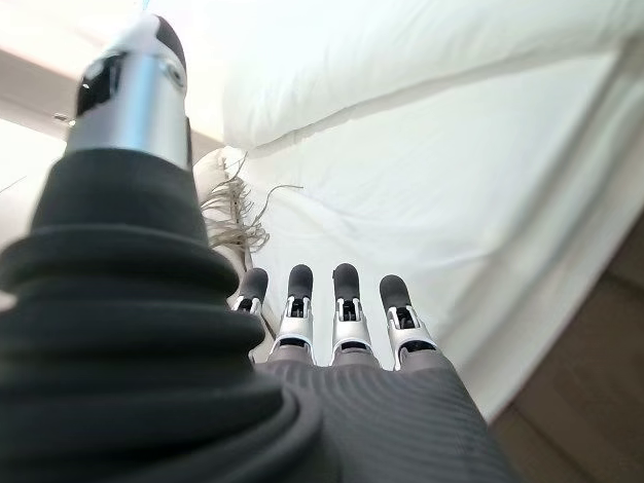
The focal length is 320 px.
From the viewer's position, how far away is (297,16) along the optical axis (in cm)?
69.6

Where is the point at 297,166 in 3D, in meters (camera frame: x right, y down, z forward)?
(-0.061, -0.190, 0.799)

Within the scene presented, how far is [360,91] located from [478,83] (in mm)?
201

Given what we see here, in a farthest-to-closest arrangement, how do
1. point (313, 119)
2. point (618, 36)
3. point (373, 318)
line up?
point (313, 119), point (373, 318), point (618, 36)

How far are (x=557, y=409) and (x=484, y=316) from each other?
14.1 centimetres

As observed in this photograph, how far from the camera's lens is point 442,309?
39.5 cm

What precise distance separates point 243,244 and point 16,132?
2459 mm

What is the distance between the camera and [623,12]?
0.965 ft

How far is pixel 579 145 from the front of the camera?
0.35m

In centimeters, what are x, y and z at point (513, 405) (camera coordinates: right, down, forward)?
(24.2, 20.7, 45.5)

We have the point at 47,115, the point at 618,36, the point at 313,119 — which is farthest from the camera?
the point at 47,115

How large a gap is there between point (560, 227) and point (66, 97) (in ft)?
10.25

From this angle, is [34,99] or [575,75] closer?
[575,75]

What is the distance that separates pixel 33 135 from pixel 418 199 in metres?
2.94

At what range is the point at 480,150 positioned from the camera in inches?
15.58

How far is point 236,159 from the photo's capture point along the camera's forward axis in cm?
138.7

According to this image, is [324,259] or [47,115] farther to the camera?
[47,115]

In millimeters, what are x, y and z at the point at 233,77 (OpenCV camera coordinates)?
(-275, -509, 961)

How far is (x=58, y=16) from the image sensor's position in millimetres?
2247

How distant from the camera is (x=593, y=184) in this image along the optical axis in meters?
0.37

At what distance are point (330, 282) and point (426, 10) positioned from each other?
0.40 meters

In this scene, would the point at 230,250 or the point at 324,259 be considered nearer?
the point at 324,259

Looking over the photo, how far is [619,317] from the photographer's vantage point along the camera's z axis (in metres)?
0.40
